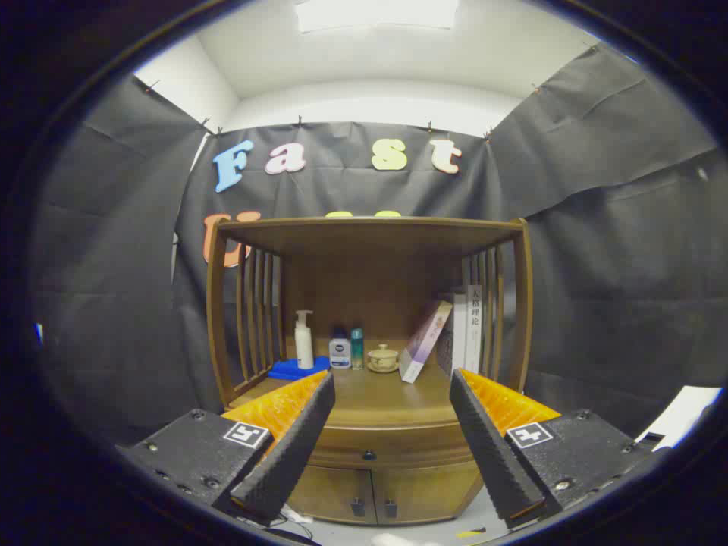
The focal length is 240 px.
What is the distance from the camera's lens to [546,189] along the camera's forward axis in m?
0.799

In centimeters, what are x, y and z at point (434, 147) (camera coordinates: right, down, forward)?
(39.5, -87.6, 124.7)

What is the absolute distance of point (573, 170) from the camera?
0.604 metres

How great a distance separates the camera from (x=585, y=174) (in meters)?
0.546

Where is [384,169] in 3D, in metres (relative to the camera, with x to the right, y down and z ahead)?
(0.096, -0.634, 1.194)

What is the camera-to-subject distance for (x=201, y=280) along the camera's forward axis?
0.995m

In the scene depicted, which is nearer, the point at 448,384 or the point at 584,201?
the point at 448,384

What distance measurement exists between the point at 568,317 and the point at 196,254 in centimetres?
167.0

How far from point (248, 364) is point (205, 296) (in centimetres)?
73.5

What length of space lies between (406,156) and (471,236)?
3.404 feet

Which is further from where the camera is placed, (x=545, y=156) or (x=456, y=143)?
(x=456, y=143)

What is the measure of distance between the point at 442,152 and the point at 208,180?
138.5 centimetres

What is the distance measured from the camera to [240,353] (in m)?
0.451

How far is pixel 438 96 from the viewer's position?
1371mm

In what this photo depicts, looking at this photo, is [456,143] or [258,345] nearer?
[258,345]

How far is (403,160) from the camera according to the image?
1213 millimetres

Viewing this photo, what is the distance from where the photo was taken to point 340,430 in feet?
1.060
